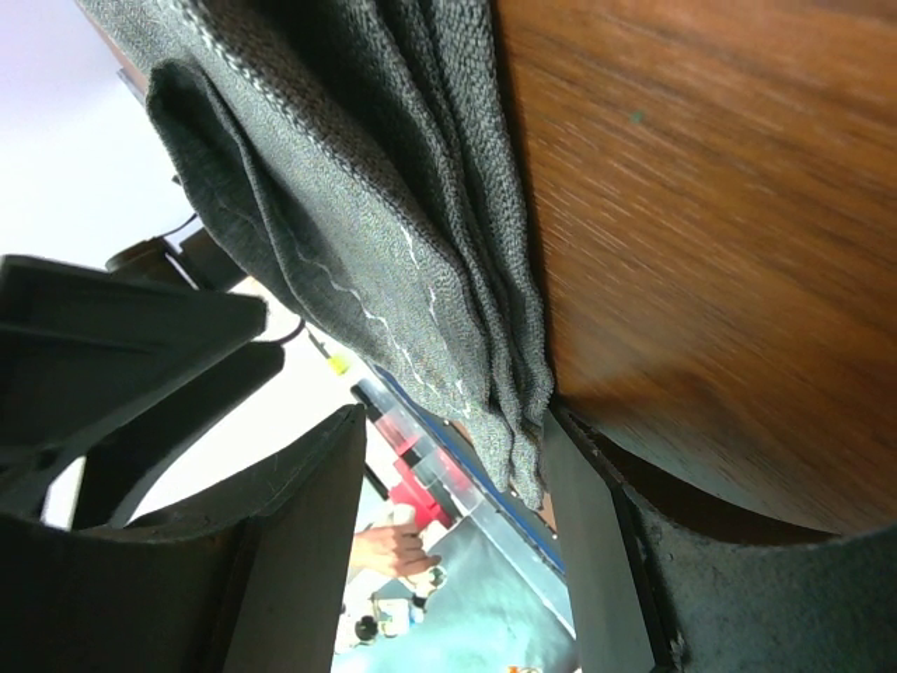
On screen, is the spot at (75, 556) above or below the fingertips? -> below
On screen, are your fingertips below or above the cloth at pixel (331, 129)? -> below
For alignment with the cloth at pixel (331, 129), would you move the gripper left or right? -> left
